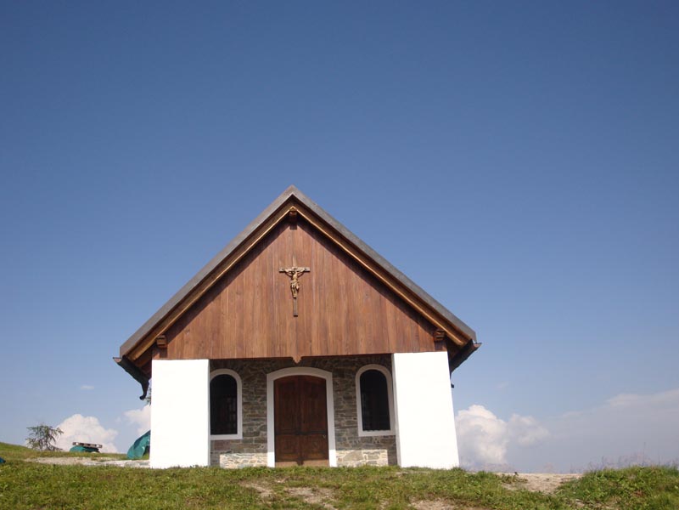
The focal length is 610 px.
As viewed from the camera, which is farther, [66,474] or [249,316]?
[249,316]

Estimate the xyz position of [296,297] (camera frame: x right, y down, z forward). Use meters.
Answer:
(-1.12, 1.13, 16.04)

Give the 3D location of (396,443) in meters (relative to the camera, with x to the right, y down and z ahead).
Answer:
(1.49, 4.90, 16.00)

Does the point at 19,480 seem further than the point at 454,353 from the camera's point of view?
No

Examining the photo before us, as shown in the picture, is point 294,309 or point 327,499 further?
point 294,309

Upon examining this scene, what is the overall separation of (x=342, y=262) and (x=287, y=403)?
4317mm

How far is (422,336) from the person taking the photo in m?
16.1

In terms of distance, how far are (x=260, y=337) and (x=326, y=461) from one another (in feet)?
13.3

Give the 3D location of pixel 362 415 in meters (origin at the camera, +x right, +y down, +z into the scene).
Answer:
(0.65, 4.47, 17.16)

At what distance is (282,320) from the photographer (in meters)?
15.9

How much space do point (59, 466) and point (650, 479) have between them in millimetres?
13161

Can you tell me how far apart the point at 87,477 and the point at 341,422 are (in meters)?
6.75

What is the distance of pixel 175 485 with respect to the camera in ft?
40.1

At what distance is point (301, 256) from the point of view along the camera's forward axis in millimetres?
16498

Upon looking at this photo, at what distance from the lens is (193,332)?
51.5ft

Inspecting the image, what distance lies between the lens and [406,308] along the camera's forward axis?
16274mm

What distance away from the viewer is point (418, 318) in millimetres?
16250

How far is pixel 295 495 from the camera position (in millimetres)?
12139

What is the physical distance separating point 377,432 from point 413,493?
4.63 m

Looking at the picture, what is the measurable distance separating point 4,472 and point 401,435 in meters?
9.07

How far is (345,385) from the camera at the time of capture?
1729cm
